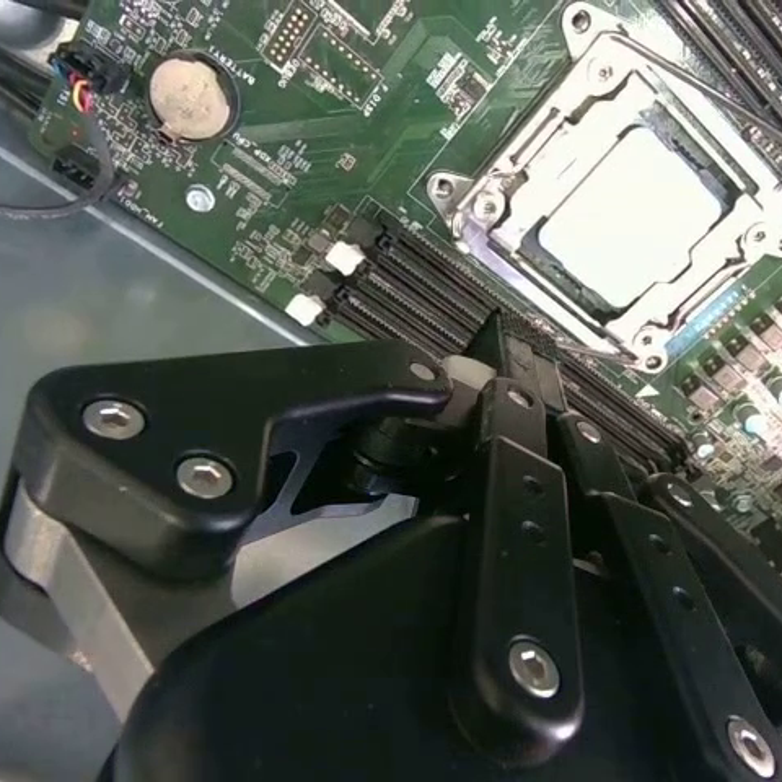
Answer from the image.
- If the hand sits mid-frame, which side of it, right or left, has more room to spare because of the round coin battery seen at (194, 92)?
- right
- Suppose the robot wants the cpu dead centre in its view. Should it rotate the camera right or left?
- right
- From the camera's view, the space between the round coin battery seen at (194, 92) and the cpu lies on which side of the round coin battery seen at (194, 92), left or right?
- right
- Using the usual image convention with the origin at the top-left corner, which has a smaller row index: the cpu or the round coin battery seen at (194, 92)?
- the round coin battery
